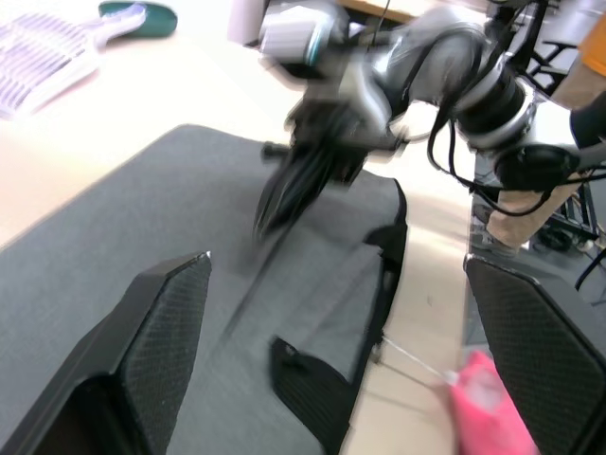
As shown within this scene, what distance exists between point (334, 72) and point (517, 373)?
0.670 feet

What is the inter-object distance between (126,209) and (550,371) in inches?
12.79

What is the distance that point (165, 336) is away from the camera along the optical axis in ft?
0.23

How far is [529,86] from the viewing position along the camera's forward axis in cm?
32.4

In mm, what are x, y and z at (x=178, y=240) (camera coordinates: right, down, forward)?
(-99, 11, 295)

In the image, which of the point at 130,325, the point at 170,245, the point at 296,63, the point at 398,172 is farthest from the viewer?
the point at 398,172

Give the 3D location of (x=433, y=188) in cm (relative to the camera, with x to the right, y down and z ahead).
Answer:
(15.5, -4.6, 44.6)

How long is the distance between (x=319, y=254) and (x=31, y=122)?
40.8 cm

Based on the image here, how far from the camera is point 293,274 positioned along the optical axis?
29.2cm

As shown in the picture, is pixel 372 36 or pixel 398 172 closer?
pixel 372 36

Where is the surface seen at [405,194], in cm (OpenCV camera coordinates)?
(11.7, -3.7, 42.8)

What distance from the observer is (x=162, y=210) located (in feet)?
1.06

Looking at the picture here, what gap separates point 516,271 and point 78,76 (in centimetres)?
63.0

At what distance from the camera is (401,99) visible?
27.7 cm

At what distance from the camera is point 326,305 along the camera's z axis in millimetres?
282

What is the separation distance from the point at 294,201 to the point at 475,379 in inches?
7.09

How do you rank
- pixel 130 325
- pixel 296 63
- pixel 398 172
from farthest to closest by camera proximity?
pixel 398 172, pixel 296 63, pixel 130 325

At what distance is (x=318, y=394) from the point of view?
0.23m

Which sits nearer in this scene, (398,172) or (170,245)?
(170,245)

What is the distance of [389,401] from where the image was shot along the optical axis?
0.24m

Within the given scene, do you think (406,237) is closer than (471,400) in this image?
No

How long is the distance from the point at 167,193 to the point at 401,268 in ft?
0.74

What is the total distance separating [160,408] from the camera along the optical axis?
69 millimetres
